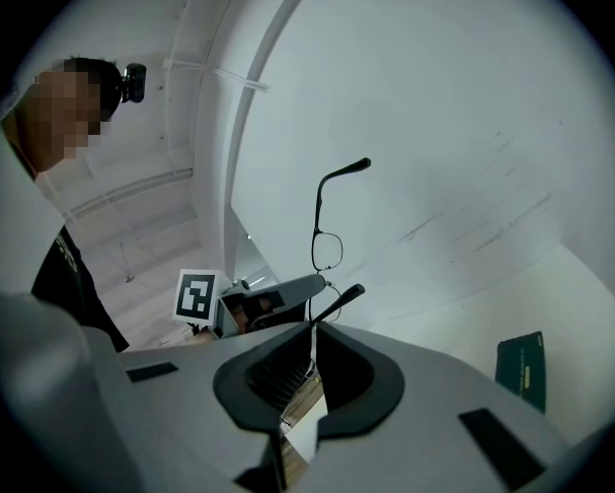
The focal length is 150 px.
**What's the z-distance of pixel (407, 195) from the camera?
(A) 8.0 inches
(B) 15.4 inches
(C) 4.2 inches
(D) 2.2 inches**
(B)

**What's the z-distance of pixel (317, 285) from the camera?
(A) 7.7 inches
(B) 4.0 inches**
(A)

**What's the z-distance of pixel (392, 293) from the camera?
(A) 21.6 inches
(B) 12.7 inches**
(A)

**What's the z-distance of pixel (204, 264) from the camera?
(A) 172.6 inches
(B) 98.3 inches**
(A)

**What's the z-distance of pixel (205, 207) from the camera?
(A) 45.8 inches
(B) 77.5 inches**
(B)

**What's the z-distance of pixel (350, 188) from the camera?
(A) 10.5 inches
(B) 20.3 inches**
(B)

